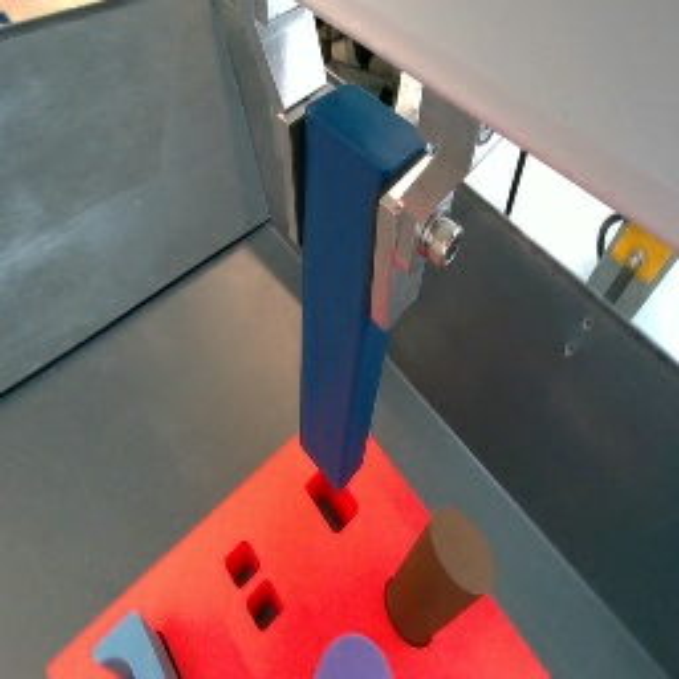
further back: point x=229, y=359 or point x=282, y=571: point x=229, y=359
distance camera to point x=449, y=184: 111 millimeters
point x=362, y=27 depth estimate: 82 millimeters
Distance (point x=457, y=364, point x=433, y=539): 201 millimeters
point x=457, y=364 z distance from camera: 374 millimeters
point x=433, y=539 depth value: 192 millimeters
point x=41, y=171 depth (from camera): 374 millimeters
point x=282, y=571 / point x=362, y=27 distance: 253 millimeters
